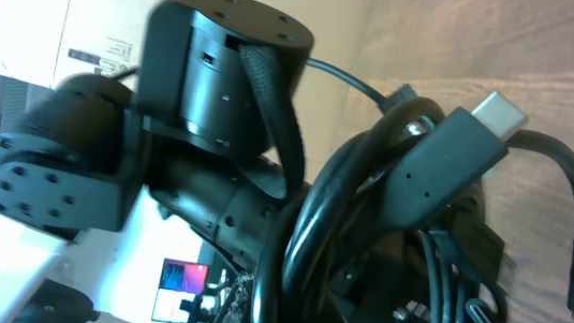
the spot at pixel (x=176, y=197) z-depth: 184 mm.
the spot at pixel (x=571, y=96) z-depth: 289 mm.
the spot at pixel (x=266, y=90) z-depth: 135 mm.
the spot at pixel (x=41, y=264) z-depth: 213 mm.
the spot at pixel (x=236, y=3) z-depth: 155 mm.
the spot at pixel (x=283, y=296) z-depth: 73 mm.
